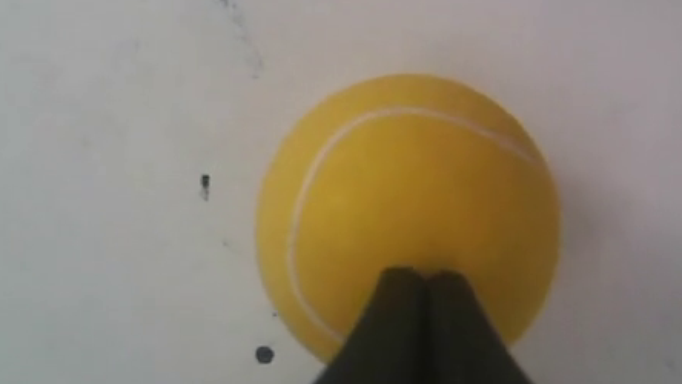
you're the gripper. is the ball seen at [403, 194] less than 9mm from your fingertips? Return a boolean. false
